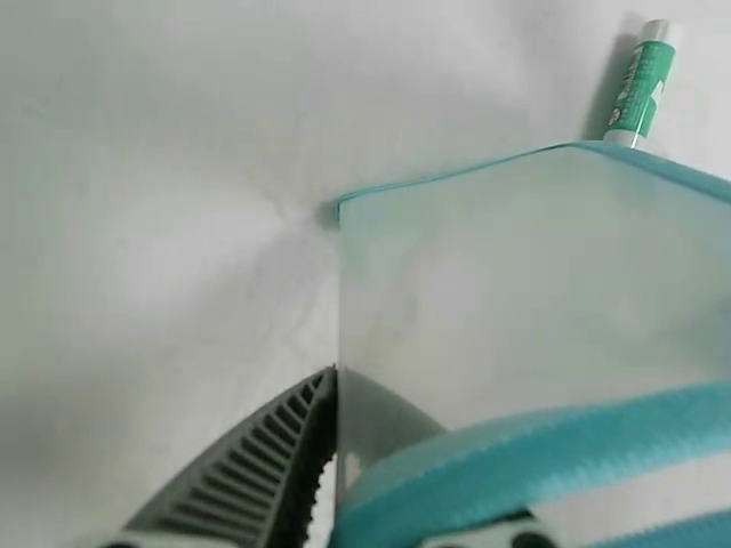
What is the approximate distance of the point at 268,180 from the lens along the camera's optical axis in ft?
0.887

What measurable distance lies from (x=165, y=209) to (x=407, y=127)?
0.134 metres

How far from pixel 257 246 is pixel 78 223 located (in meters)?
0.092

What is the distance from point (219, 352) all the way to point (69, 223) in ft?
0.333

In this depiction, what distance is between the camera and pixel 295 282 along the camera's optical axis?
0.271 metres

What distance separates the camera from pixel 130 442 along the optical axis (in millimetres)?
268

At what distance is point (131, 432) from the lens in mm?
268

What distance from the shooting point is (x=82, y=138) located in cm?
26.6

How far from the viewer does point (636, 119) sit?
27.2cm

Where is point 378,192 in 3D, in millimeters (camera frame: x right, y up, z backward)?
(6, 44, -271)

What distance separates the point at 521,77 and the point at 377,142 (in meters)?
0.085

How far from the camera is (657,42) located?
275 mm

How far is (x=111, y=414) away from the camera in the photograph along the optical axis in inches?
10.53

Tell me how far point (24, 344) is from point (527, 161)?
0.910ft

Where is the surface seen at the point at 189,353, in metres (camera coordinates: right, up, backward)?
(-0.092, -0.041, -0.269)

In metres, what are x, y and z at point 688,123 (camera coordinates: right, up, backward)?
(0.174, 0.082, -0.280)

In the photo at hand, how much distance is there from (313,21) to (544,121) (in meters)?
0.133

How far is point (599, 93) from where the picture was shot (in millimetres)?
278
